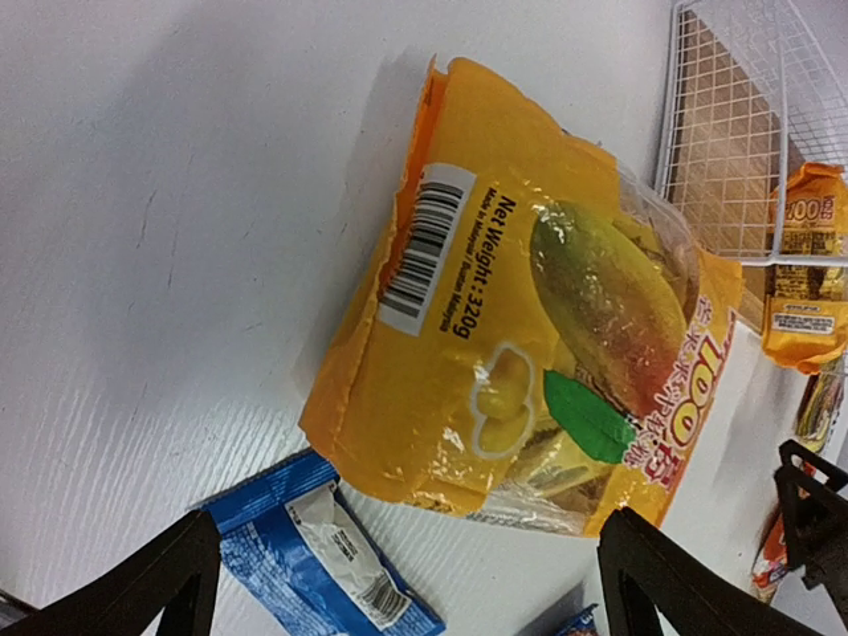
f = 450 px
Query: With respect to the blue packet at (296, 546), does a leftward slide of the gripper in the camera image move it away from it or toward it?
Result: toward it
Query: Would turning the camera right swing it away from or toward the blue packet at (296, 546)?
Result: away from
